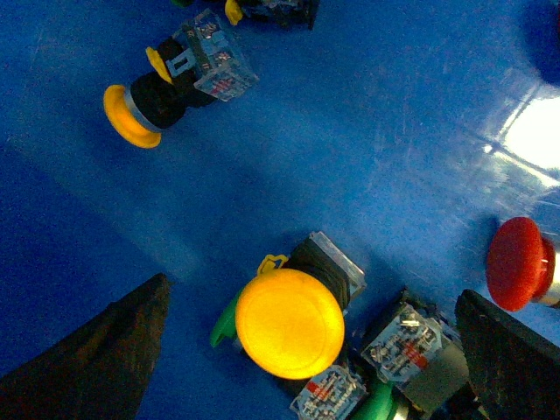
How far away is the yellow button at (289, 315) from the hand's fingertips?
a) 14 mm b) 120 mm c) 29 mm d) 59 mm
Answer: a
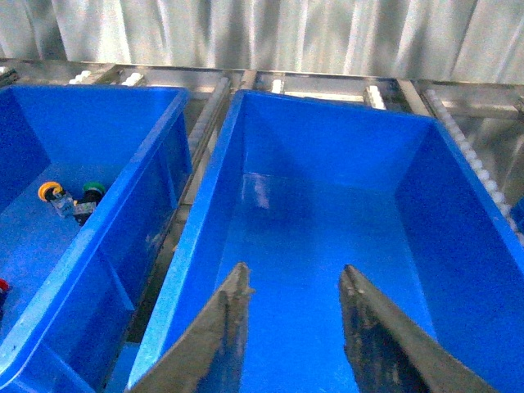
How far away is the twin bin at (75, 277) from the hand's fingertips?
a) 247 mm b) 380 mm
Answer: a
